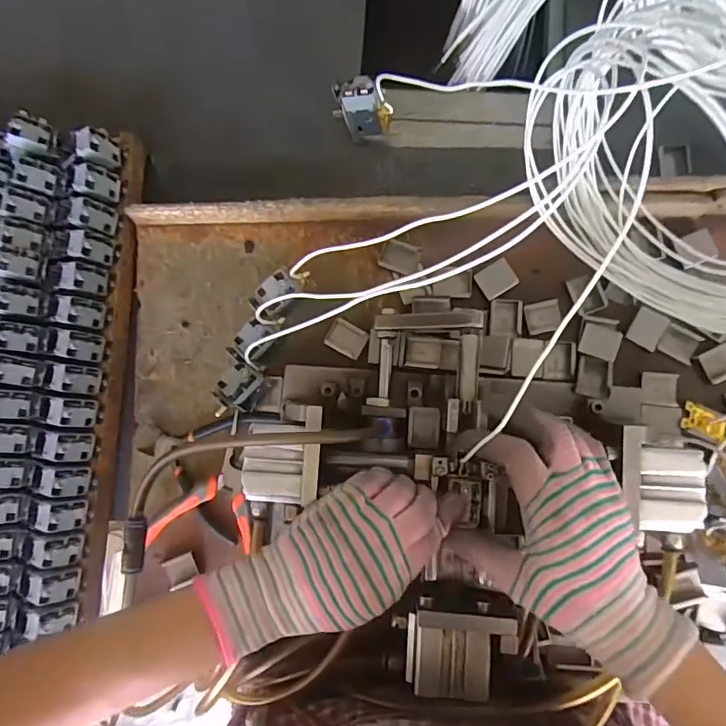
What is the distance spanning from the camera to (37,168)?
0.428 m

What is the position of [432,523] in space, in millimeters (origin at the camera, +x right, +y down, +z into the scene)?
(44, 103, 320)

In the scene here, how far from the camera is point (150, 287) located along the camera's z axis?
46.1 cm

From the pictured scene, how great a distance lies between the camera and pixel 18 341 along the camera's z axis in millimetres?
415

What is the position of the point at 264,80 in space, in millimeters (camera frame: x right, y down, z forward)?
(-94, -271, 478)

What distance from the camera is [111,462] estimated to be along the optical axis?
1.469 ft

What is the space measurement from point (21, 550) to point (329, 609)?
27.9 cm

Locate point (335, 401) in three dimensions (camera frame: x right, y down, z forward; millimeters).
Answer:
(-24, 33, 424)

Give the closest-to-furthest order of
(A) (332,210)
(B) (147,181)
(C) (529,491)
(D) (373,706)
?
(C) (529,491), (D) (373,706), (A) (332,210), (B) (147,181)

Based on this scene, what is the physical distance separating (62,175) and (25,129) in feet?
0.142

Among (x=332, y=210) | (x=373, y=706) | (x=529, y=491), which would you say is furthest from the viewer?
(x=332, y=210)

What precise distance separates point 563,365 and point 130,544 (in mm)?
365

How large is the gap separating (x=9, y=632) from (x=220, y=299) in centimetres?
32.0

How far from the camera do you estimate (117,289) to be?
44.6cm

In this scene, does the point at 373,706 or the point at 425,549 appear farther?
the point at 373,706

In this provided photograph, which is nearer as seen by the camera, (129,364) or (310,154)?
(129,364)

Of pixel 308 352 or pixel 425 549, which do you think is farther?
pixel 308 352

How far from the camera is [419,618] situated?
36.0 cm

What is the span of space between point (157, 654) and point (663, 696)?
316 mm

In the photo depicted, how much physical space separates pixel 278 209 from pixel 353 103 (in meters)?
0.111

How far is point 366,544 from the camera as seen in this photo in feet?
0.998

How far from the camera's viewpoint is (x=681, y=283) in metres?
0.365

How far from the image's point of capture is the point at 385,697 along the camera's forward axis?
37.0 centimetres
